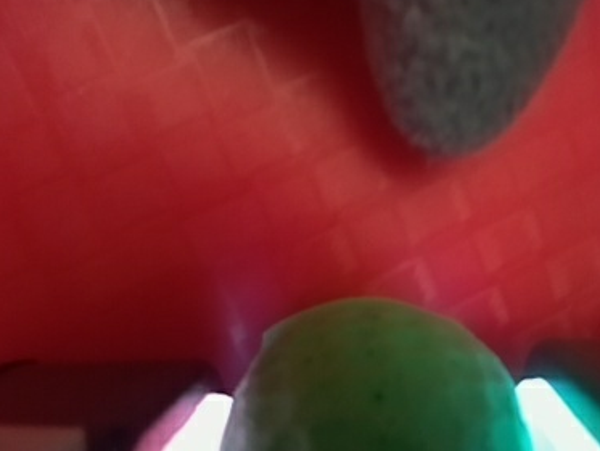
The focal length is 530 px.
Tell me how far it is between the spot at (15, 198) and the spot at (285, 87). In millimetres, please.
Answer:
Around 37 mm, point to point.
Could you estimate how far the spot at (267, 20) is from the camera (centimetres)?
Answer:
6.7 cm, roughly.
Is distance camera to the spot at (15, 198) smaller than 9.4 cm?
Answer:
Yep.
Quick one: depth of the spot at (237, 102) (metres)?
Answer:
Maybe 0.069 m.
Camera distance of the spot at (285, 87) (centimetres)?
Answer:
About 6.9 cm from the camera.
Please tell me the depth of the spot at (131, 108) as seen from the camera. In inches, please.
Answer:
2.7 in, roughly.
